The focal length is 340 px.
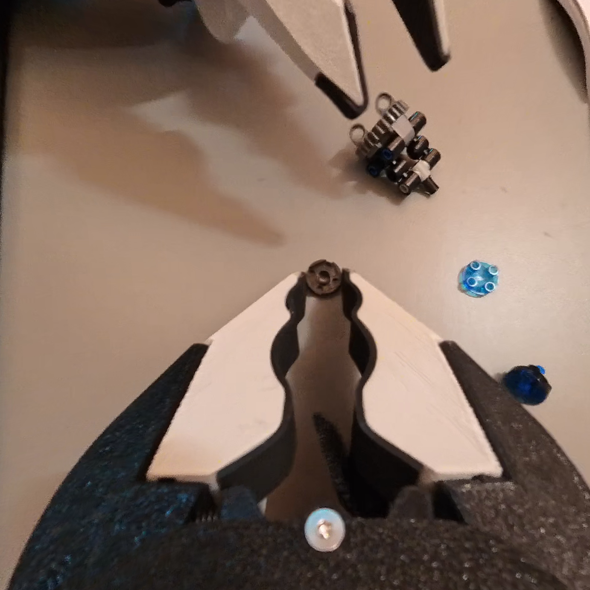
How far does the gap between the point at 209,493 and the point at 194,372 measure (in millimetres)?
31

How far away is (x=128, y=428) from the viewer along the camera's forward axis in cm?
7.4

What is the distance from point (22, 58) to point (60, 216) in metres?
0.099

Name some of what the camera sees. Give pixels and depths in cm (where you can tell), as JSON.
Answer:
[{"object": "table", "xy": [141, 299], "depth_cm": 16.2}, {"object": "black disc", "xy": [323, 276], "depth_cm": 14.8}, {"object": "gear block", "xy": [400, 151]}]

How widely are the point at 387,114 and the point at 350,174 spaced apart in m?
0.032

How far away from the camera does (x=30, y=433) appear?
151 mm

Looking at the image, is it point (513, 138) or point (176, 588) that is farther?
point (513, 138)

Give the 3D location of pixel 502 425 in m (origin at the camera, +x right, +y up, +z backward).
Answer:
(0.044, -0.027, -0.066)

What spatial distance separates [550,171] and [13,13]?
0.978 ft

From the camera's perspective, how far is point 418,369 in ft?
0.268

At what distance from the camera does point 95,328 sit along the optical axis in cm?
16.1

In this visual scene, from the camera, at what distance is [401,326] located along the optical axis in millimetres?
97

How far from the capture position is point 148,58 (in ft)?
0.650

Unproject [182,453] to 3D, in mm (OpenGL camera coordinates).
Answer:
(-21, -31, -68)

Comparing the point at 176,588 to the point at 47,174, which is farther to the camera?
the point at 47,174

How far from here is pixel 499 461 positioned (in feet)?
0.196

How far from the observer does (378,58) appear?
0.604 ft

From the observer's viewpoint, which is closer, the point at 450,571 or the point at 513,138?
the point at 450,571
